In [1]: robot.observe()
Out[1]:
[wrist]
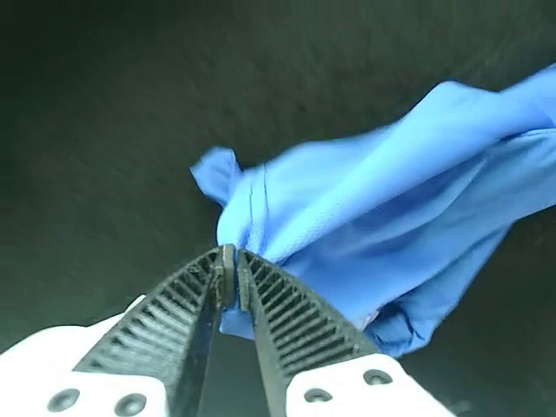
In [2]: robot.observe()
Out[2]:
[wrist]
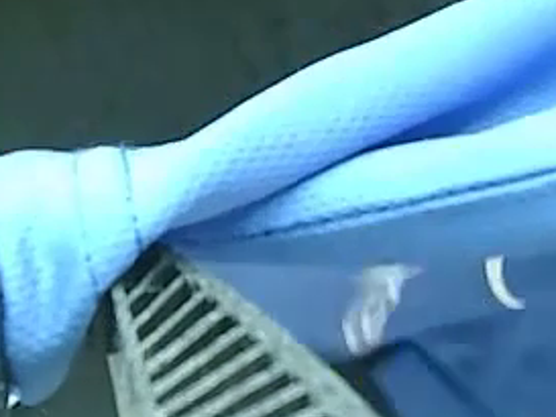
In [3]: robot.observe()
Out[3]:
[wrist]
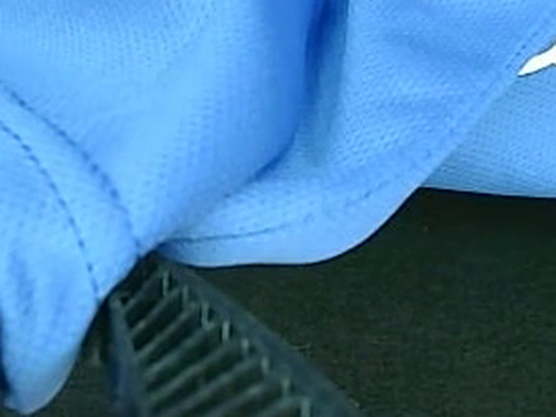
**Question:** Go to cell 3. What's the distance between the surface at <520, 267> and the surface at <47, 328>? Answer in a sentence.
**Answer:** I'd say 15 cm.

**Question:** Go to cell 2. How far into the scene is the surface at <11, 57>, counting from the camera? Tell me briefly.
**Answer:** Depth: 39 cm.

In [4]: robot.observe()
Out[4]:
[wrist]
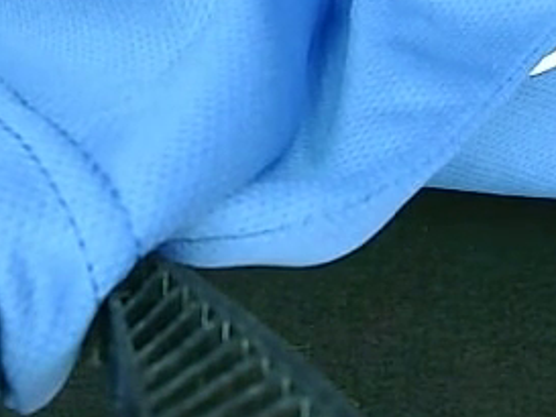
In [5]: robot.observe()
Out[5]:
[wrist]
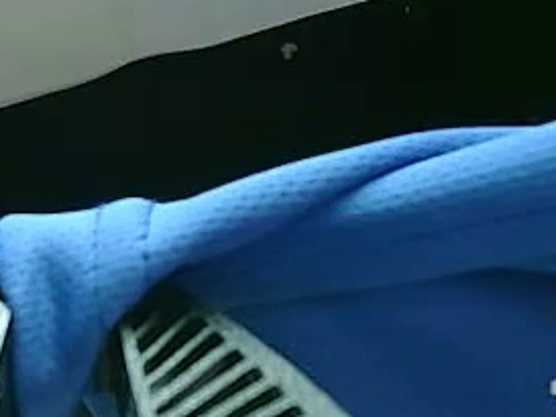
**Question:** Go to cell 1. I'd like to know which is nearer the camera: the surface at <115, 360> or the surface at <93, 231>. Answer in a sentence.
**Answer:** The surface at <115, 360> sits closer.

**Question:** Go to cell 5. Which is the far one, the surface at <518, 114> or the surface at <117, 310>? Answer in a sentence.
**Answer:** My answer is the surface at <518, 114>.

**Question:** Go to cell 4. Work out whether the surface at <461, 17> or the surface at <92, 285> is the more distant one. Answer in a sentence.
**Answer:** The surface at <461, 17>, it's more distant.

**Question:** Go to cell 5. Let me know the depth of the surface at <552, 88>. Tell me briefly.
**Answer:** Depth: 45 cm.

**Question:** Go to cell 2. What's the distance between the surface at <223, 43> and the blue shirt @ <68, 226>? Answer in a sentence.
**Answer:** It's about 27 cm.

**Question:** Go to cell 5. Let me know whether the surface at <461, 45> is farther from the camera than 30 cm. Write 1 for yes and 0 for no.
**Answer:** 1

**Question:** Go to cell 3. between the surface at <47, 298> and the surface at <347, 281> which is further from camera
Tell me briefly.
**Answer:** Looks like the surface at <347, 281>.

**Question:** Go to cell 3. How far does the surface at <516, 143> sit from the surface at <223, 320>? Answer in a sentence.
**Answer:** It comes to 10 cm.

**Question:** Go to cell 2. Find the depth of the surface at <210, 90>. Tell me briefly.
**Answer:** 38 cm from the camera.

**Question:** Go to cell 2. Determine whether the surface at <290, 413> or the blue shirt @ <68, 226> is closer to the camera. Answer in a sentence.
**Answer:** The surface at <290, 413> sits closer.

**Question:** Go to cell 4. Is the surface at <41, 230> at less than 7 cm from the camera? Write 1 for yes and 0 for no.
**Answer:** 0

